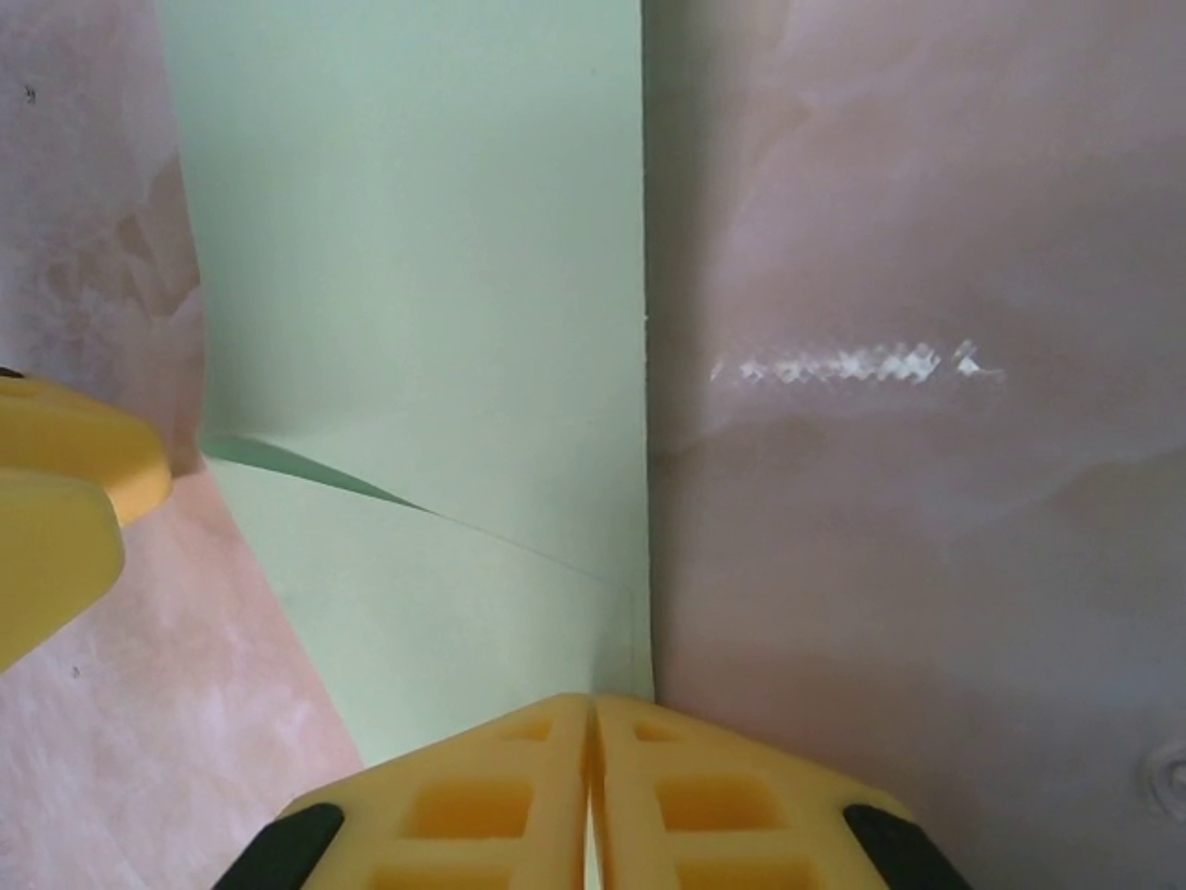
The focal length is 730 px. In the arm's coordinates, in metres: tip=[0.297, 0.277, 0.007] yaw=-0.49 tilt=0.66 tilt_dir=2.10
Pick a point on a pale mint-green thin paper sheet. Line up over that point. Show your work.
Pale mint-green thin paper sheet: at (414, 171)
Going straight down, the gripper lands at: (598, 728)
Gap right in the image: about -0.026 m
Gap up in the image: about 0.071 m
Image right, in the arm's axes = (cos(yaw), sin(yaw)) = (cos(-0.49), sin(-0.49)) = (0.882, -0.471)
Image up, in the arm's axes = (-sin(yaw), cos(yaw)) = (0.471, 0.882)
Move = gap right * image right + gap up * image up = -0.026 * (0.882, -0.471) + 0.071 * (0.471, 0.882) = (0.011, 0.075) m
Target = tip + move = (0.297, 0.277) + (0.011, 0.075) = (0.308, 0.352) m
Length of the move = sqrt(0.011^2 + 0.075^2) = 0.076 m
Lined up before moving (within 0.02 m)? 0.076 >= 0.02, so no
